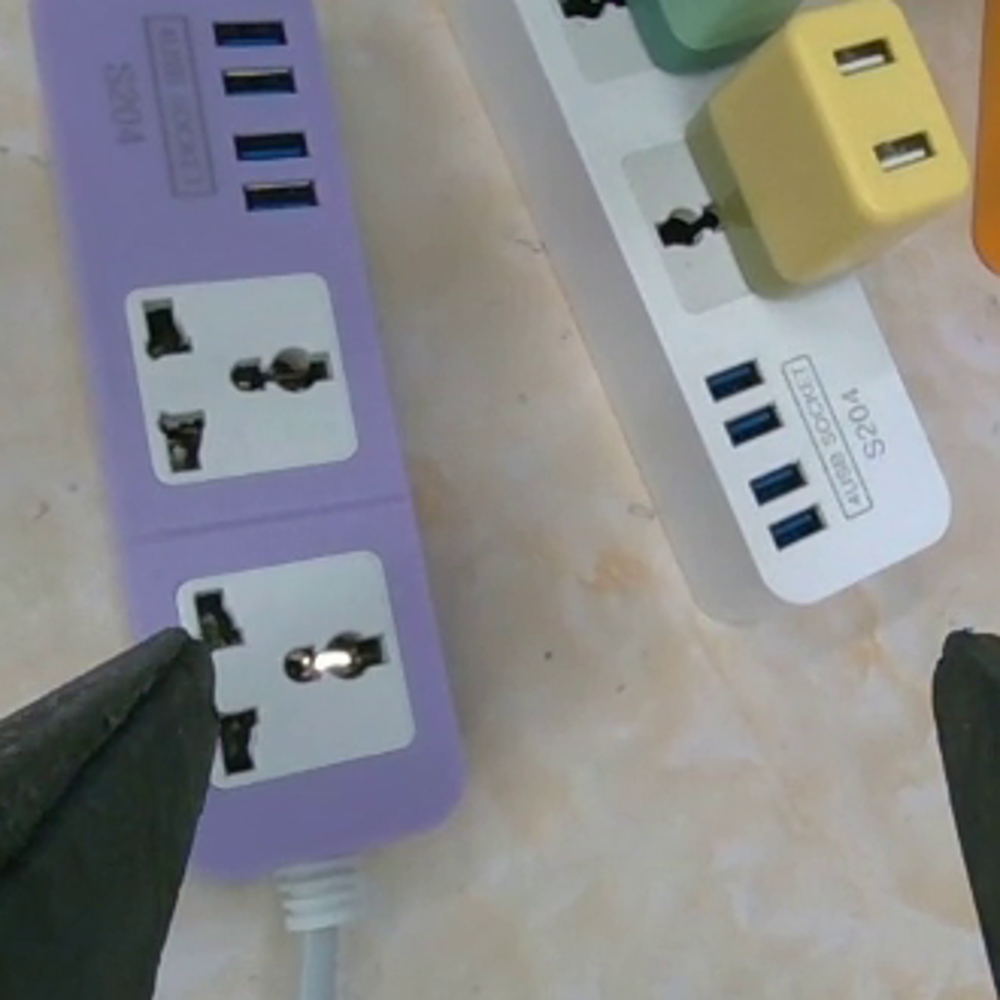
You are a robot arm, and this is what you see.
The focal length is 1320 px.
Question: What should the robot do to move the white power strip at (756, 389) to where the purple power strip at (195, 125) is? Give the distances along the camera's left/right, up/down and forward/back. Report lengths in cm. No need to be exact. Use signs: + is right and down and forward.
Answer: (-10, -4, -3)

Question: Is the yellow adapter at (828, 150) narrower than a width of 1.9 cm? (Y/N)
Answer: N

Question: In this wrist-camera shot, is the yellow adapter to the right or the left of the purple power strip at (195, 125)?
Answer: right

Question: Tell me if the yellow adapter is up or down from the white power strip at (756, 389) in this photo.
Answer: up

